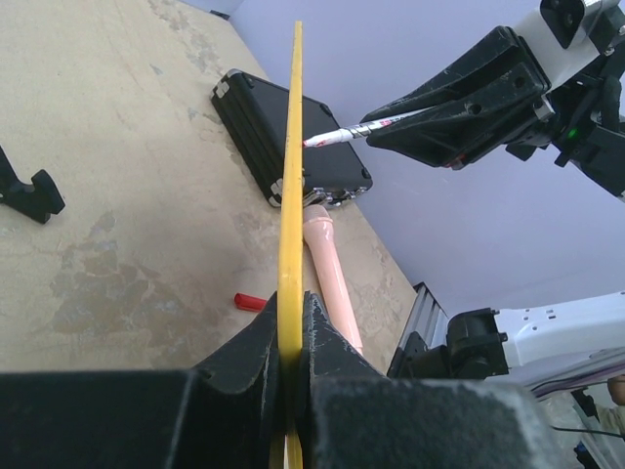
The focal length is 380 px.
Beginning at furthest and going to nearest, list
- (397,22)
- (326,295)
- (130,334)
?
(397,22)
(326,295)
(130,334)

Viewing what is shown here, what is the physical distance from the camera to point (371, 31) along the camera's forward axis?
0.739 meters

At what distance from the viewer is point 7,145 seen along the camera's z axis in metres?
0.295

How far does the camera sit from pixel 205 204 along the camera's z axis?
0.436 metres

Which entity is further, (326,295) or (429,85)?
(326,295)

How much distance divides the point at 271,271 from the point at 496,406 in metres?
0.439

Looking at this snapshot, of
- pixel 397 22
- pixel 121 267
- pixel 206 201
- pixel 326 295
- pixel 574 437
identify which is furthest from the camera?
pixel 574 437

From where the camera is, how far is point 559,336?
1.526 feet

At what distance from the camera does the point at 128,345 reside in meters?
0.284

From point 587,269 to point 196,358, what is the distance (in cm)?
70.9

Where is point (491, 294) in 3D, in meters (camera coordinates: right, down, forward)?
(0.355, 0.117, 0.777)

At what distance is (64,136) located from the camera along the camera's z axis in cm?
33.8

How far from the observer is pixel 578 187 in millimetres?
670

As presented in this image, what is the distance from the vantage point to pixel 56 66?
373mm

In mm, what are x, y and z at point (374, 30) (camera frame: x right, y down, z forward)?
(109, -403, 737)

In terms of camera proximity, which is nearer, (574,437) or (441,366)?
(441,366)

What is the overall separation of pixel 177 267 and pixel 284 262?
282 millimetres

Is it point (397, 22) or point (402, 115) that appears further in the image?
point (397, 22)

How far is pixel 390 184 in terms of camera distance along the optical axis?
80.0 cm

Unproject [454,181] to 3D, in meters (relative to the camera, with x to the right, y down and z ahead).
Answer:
(0.268, -0.111, 0.749)

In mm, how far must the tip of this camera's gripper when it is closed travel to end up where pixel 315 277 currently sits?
381

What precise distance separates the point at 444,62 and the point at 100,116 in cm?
59.2

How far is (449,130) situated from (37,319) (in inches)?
12.84

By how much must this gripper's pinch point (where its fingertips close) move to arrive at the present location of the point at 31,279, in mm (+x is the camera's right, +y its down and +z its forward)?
(-188, 5, 109)

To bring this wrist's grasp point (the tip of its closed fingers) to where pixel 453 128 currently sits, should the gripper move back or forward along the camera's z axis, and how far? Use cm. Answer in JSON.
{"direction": "forward", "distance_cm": 15.2}

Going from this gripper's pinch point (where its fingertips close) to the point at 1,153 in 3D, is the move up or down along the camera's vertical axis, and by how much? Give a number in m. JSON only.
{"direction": "up", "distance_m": 0.080}

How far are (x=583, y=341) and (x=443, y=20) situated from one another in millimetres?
577
